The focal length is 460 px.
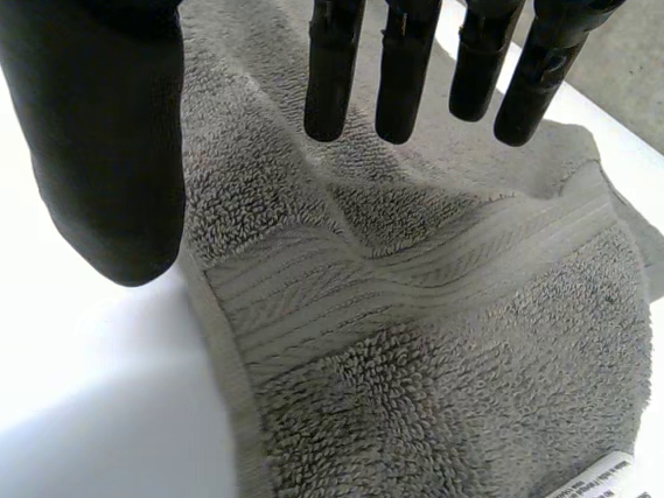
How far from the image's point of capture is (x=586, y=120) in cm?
59.0

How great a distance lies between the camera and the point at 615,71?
2.021 ft

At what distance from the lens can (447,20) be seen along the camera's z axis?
65.5cm

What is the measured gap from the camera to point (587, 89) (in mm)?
643

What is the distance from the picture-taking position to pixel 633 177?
0.525 m

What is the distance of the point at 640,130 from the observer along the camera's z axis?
61.1cm

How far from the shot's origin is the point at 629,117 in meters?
0.617

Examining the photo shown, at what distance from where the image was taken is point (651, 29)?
1.895ft

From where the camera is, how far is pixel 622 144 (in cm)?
57.5
